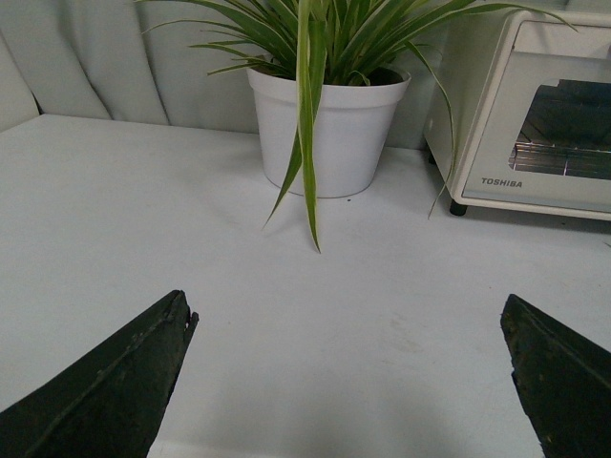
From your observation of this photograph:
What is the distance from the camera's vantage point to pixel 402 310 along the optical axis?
303mm

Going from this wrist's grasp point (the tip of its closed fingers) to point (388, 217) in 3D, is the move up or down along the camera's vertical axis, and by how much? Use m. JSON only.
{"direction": "up", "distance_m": 0.038}

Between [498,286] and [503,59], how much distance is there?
0.194m

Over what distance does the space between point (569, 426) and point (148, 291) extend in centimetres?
29.0

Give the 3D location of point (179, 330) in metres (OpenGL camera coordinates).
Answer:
(-0.030, -0.023, -0.092)

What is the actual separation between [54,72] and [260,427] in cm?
60.3

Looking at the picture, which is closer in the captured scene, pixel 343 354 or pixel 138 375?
pixel 138 375

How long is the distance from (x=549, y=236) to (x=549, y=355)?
1.282 feet

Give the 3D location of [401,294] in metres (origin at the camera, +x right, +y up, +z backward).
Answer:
(0.081, -0.050, -0.319)

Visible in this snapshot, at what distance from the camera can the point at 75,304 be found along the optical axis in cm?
28.6

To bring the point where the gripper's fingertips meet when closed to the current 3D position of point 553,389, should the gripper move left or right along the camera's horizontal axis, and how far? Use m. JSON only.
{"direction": "right", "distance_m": 0.042}

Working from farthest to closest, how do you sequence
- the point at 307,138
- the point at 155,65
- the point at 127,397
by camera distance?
the point at 155,65, the point at 307,138, the point at 127,397

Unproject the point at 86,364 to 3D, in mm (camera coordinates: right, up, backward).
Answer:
(-40, -24, -70)

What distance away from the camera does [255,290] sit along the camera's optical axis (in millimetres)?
312

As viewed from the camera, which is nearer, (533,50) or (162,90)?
(533,50)

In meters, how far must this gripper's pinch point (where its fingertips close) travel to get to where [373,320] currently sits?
0.201

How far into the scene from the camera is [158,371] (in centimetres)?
8.2

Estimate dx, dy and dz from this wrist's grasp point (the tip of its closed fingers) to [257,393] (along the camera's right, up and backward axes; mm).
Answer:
(-40, -80, -133)

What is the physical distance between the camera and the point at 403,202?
1.484 feet

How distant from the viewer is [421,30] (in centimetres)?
36.6

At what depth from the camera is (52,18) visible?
0.511 metres

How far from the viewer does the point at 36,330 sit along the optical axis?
0.263 meters

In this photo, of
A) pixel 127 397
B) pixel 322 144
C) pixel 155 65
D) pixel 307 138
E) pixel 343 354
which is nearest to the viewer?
pixel 127 397

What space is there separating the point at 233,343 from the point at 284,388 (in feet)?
0.164

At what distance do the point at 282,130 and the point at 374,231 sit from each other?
14.4cm

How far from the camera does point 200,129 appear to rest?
0.616 metres

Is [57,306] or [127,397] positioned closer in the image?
[127,397]
